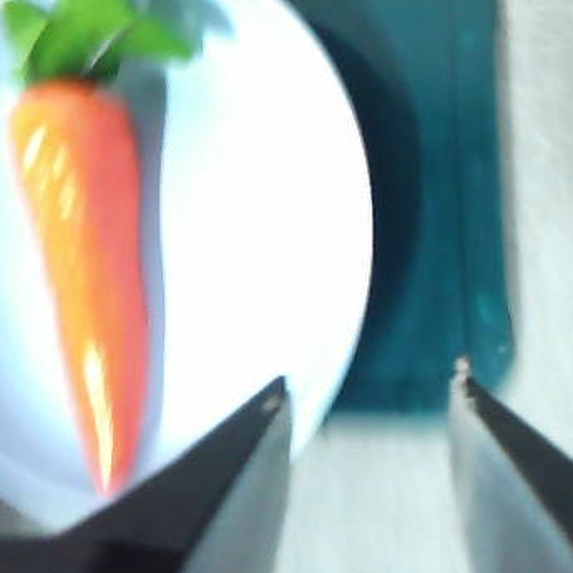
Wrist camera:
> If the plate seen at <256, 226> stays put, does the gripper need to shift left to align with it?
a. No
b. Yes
b
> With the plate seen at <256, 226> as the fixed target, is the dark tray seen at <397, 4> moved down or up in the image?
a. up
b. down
b
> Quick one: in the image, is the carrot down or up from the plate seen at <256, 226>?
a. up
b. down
a
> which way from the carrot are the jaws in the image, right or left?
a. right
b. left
a
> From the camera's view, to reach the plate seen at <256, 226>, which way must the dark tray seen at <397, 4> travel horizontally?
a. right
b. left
b
